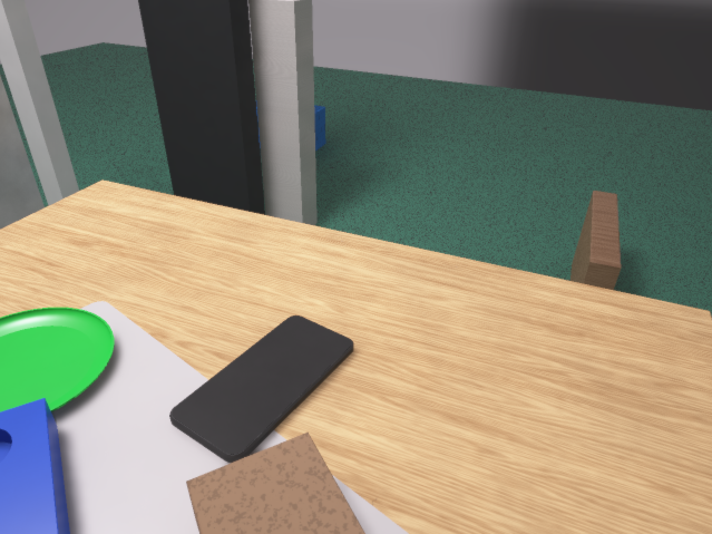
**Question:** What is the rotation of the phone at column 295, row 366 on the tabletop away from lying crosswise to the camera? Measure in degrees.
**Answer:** 56

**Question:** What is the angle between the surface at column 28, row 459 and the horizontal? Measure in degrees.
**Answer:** 0

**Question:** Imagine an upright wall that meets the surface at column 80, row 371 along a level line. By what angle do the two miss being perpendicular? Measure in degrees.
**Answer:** 1

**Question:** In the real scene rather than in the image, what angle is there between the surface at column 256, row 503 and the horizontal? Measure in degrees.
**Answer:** 0

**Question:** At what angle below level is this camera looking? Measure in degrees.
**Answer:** 33

